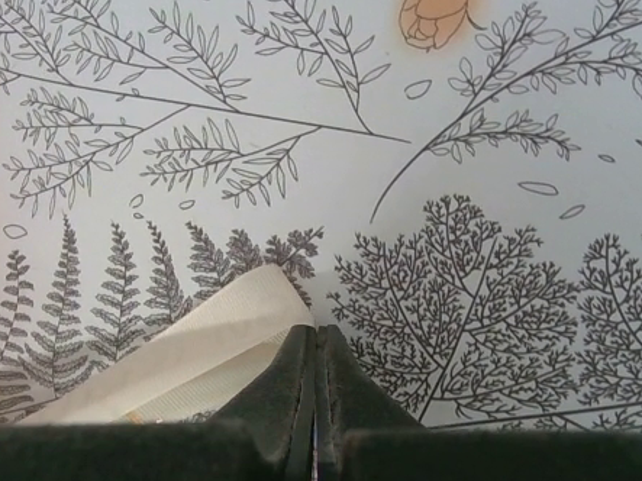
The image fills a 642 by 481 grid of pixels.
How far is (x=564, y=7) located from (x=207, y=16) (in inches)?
3.72

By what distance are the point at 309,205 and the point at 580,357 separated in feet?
0.25

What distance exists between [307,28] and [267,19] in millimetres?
12

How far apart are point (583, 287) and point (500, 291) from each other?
1.9cm

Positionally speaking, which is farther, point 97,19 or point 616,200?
point 97,19

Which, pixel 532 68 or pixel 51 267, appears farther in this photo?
pixel 51 267

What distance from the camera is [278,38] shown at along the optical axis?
15.8 centimetres

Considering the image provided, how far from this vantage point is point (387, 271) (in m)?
0.15

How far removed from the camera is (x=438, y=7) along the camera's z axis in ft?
0.48

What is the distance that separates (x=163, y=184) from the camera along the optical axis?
168 mm

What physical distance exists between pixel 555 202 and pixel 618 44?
3.9 centimetres

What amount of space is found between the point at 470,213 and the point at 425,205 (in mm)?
11

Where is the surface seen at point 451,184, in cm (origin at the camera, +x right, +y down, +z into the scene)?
(3.3, -1.4, 14.3)

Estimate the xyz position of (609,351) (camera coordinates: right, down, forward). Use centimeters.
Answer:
(6.8, 2.6, 13.1)

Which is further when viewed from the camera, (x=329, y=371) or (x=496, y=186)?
(x=496, y=186)

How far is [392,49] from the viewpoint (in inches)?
5.84

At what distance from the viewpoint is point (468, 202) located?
142 millimetres

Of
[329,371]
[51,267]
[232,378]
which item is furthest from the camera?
[51,267]

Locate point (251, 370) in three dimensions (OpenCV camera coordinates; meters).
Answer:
(-0.019, 0.036, 0.158)

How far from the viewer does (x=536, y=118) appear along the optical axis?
0.14 metres

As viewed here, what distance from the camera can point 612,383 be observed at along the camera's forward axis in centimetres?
13.1

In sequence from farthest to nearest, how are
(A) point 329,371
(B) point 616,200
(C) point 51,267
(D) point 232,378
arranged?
(C) point 51,267
(D) point 232,378
(B) point 616,200
(A) point 329,371

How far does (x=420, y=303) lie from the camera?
0.14m
